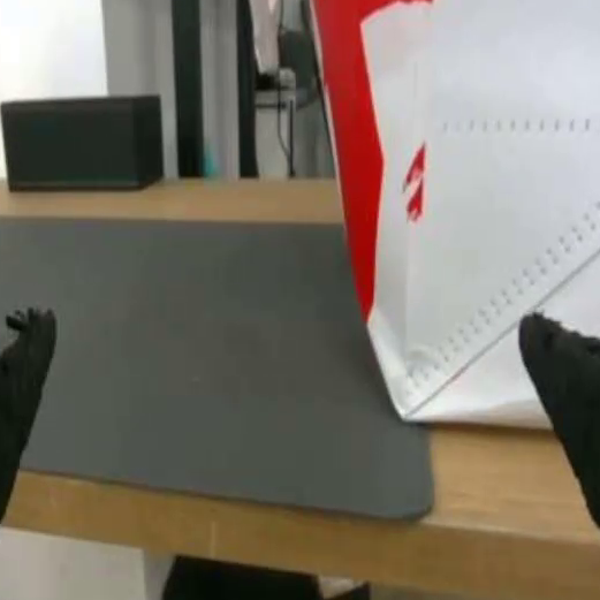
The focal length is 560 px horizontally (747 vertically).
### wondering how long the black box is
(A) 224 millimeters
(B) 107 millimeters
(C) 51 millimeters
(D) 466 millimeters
A

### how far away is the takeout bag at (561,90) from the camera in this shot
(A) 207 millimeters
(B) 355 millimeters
A

